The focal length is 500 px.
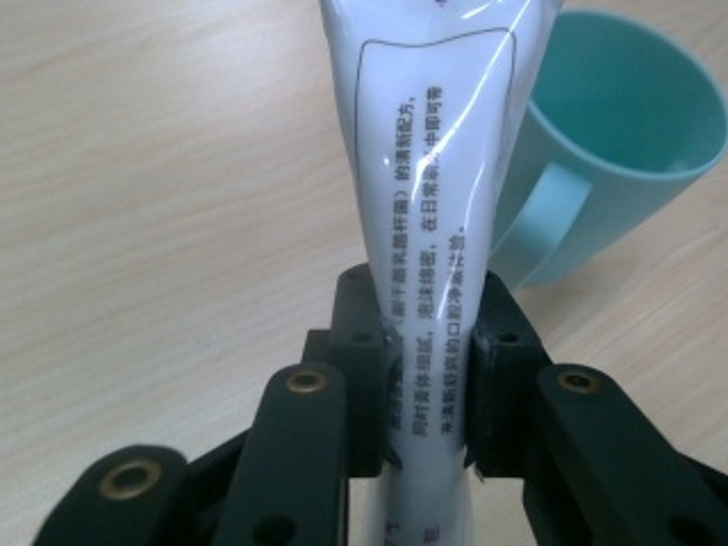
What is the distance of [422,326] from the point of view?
3.23 inches

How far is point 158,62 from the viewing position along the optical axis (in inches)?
11.22

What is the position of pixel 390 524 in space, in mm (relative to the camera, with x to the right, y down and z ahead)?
(5, 47, 92)

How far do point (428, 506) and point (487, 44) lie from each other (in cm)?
7.8

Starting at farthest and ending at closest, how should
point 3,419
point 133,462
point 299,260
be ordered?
point 299,260
point 3,419
point 133,462

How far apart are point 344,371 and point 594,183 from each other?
12.9 centimetres

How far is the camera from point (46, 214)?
9.11 inches

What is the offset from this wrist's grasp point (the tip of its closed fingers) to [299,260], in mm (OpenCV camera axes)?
(-42, -14, 127)

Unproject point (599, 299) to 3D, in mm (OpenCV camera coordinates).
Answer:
(124, 14, 257)

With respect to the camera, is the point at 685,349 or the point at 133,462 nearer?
the point at 133,462

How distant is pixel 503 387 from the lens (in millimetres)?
78

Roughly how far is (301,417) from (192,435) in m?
0.153

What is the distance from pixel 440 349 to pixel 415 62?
4.5cm

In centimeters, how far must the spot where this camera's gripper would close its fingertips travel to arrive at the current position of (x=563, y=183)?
8.6

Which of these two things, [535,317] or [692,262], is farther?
[692,262]

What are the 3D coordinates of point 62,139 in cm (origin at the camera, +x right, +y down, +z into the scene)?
(-15.3, -6.8, 25.1)

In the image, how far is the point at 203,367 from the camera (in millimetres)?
210

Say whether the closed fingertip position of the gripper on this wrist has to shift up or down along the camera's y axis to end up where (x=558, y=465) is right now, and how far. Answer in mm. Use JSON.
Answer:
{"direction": "down", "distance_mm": 18}

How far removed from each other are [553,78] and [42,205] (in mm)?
247

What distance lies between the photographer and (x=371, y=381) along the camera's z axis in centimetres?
7.7

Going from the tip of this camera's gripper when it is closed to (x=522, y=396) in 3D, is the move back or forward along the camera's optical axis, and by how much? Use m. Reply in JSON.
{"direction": "back", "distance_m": 0.035}

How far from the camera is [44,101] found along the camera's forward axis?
0.260 metres

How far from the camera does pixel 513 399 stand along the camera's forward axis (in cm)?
7.9

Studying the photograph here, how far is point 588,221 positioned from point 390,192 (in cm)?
13.4

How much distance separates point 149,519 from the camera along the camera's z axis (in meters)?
0.051

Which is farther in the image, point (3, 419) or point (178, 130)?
point (178, 130)

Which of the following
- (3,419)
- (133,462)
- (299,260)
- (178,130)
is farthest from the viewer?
(178,130)
